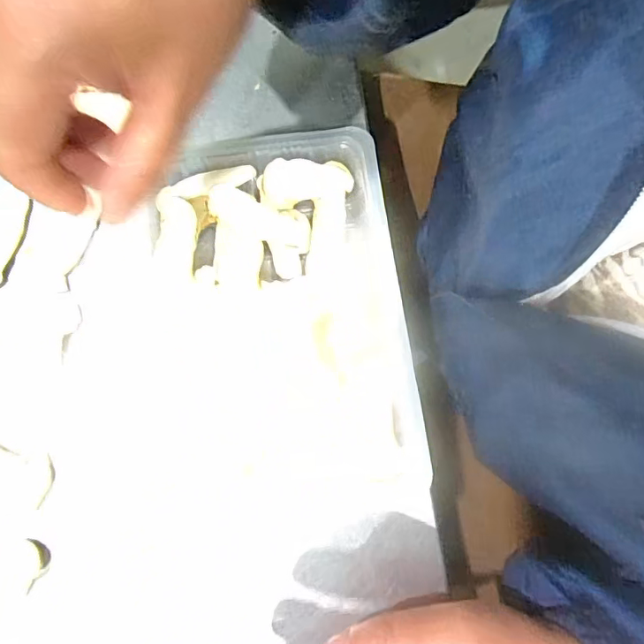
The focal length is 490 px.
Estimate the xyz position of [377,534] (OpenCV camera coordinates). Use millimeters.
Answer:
(29, 112, 260)

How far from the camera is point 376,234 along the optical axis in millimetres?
290

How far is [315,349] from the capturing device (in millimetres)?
278

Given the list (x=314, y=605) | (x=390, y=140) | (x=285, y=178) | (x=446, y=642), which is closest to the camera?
(x=446, y=642)

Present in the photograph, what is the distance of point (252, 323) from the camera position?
0.923 feet

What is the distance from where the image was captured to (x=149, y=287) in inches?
11.04

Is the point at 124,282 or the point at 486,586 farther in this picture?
the point at 486,586

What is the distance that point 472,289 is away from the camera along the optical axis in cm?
23.8

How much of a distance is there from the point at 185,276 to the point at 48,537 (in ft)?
0.517

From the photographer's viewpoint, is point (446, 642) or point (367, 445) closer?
point (446, 642)

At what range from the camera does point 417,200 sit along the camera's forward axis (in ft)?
1.310

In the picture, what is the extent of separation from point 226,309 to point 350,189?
0.102 m

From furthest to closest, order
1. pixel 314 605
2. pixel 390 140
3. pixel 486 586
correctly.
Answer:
pixel 390 140 > pixel 486 586 > pixel 314 605

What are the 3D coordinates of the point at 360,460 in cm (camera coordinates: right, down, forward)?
(2.1, 7.4, 26.4)

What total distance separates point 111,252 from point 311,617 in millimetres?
223

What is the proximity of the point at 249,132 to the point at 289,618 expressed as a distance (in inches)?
11.07

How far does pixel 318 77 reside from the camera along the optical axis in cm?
30.9

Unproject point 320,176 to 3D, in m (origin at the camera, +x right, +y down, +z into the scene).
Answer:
(-0.001, -0.086, 0.292)

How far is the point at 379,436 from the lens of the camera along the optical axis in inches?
10.38

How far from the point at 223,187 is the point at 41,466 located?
0.600ft

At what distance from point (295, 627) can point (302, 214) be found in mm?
222

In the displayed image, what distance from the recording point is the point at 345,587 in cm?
25.6

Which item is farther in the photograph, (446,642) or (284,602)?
(284,602)
